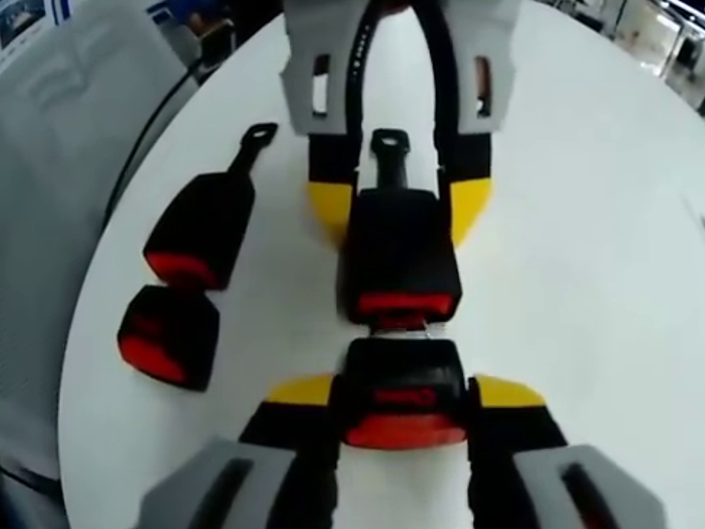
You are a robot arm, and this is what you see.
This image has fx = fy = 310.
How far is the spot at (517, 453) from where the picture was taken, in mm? Somewhere near 54 mm.
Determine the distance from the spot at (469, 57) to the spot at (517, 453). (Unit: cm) That's roughly 13 cm.
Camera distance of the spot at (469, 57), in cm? It's 9 cm away.
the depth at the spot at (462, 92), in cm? 10 cm from the camera.
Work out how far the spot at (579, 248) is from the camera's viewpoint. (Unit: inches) 7 in.
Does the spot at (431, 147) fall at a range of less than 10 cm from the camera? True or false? false
